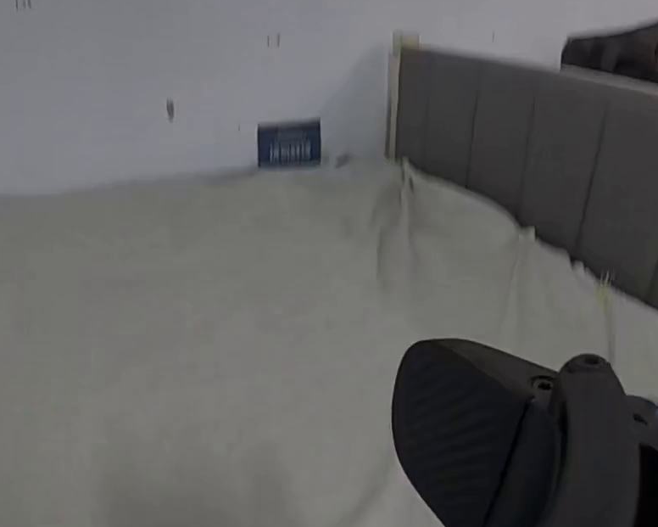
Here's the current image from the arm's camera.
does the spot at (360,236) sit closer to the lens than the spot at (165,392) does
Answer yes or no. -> No
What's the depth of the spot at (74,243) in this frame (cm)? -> 78.2 cm
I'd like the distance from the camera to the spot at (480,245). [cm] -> 83.8 cm
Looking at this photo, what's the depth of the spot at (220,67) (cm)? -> 106.8 cm
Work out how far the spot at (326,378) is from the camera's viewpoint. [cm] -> 57.9 cm
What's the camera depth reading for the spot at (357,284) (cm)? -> 74.7 cm
